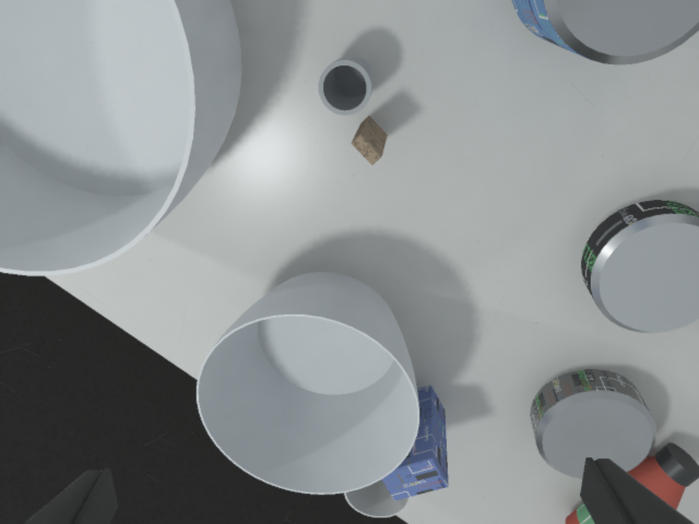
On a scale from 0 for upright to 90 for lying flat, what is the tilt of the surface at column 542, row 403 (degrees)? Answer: approximately 0°
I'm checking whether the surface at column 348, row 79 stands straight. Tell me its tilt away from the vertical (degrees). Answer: approximately 90°
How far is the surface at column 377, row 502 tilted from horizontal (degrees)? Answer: approximately 90°
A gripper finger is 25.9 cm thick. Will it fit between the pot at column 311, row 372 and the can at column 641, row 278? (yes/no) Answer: no
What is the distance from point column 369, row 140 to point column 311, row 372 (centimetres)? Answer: approximately 21.3 cm
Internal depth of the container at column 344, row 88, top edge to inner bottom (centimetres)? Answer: approximately 3.7 cm
